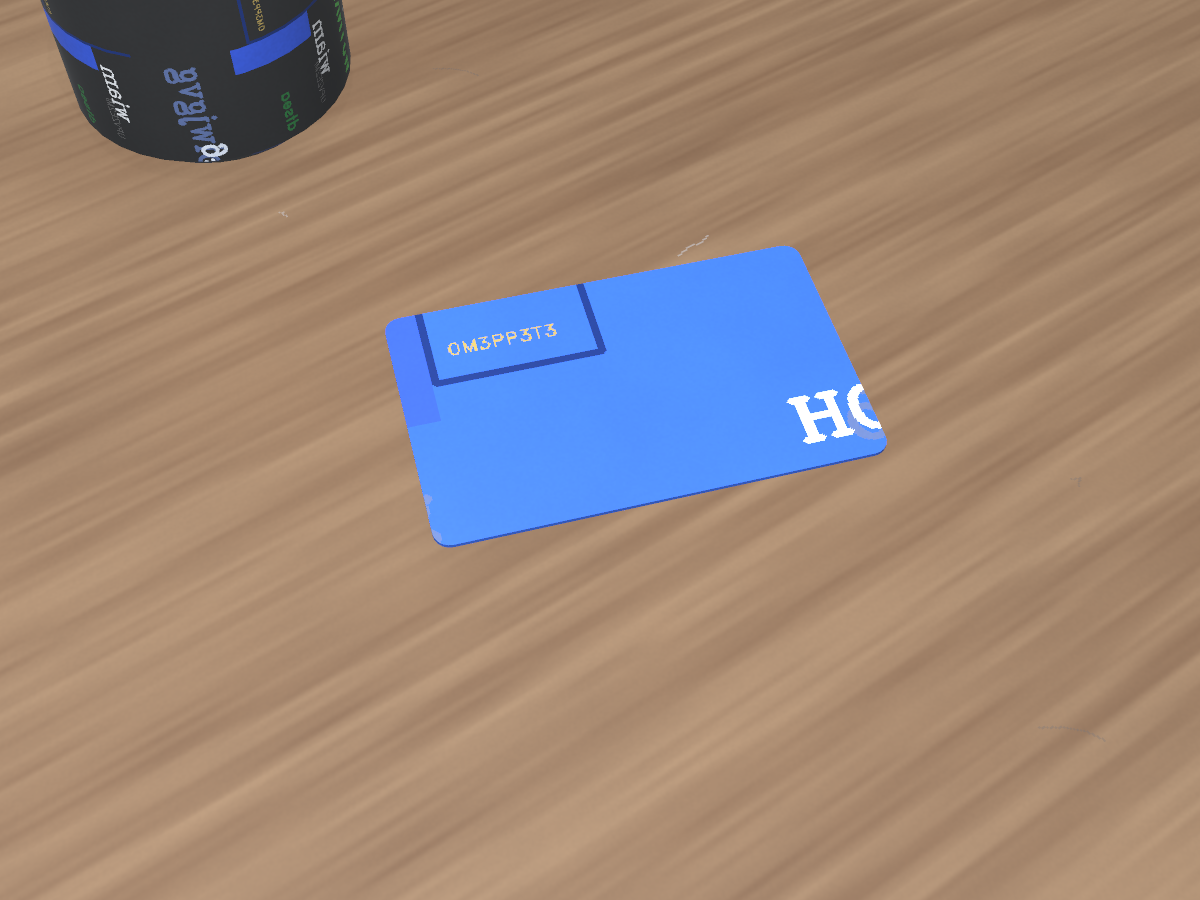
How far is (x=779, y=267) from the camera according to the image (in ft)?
0.950

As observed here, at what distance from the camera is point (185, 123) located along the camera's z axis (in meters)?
0.289

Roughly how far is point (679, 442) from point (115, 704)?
0.108 metres

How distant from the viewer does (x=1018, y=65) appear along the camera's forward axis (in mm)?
328

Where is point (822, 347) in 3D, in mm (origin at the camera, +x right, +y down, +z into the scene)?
(43, -20, 277)

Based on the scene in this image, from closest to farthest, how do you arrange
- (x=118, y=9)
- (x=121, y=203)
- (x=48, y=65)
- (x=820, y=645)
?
(x=820, y=645)
(x=118, y=9)
(x=121, y=203)
(x=48, y=65)

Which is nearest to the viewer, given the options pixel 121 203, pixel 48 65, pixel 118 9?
pixel 118 9

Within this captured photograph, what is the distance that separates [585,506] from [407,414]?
0.128ft

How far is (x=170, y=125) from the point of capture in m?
0.289

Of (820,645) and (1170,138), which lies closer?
(820,645)

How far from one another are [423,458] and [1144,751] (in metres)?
0.133

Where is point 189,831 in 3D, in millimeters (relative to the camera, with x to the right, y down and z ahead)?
(-64, 59, 220)

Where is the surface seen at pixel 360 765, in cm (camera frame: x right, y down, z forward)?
(-3.8, 5.0, 22.7)

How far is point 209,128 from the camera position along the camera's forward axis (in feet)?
0.953

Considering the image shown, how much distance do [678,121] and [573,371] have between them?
7.5 cm

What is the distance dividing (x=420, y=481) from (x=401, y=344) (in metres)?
0.033

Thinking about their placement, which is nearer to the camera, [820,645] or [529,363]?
[820,645]

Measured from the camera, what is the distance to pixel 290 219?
0.972ft

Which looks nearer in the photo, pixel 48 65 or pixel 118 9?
pixel 118 9

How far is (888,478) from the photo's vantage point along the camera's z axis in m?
0.261

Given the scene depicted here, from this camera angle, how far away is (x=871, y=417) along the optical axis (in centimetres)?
26.8

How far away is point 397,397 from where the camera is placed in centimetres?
27.0

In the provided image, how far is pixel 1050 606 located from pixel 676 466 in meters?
0.070
